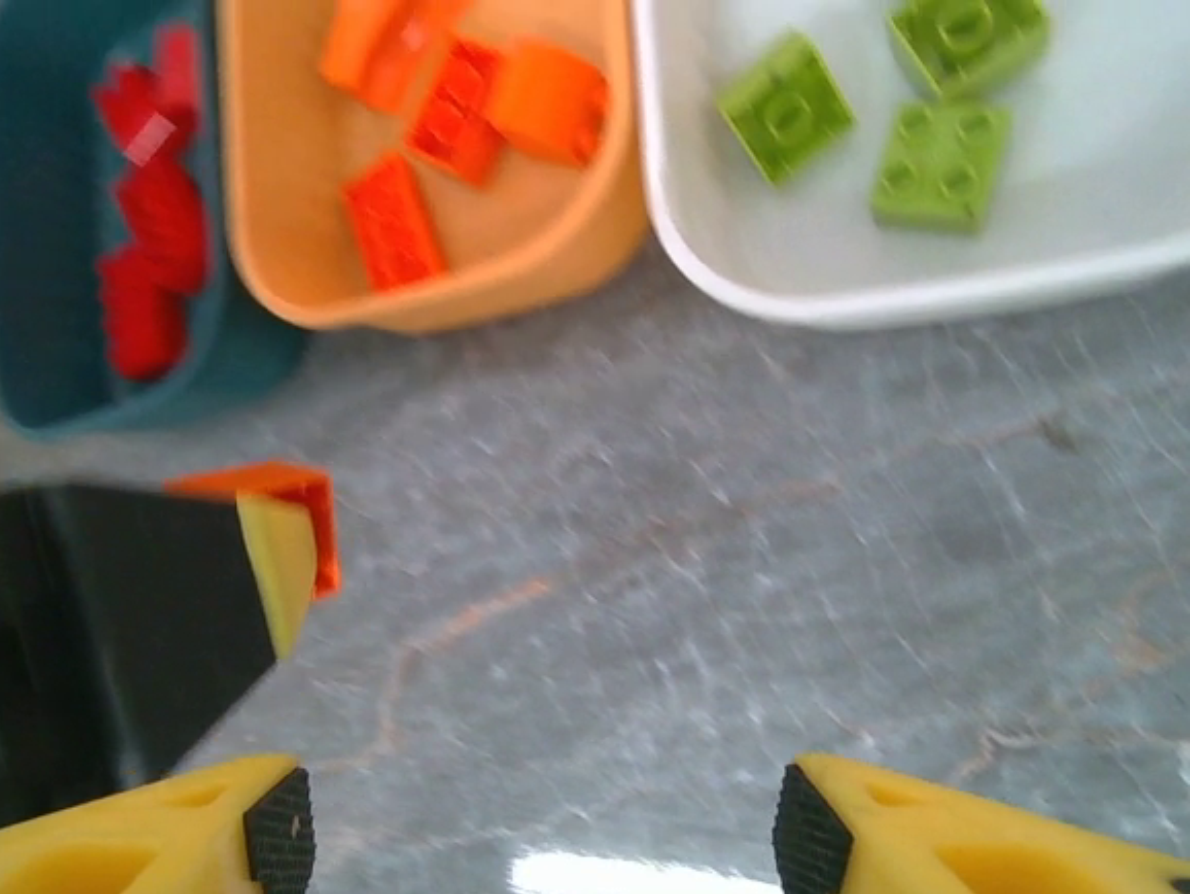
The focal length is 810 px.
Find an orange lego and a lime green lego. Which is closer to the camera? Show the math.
Orange lego: pixel (388, 207), depth ≈ 33.8 cm
Lime green lego: pixel (785, 108), depth ≈ 25.1 cm
Comparison: 25.1 < 33.8
Answer: lime green lego
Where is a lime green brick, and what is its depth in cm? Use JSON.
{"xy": [964, 50], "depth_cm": 22.9}
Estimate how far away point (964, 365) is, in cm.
24.7
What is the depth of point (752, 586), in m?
0.274
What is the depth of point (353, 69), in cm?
32.9
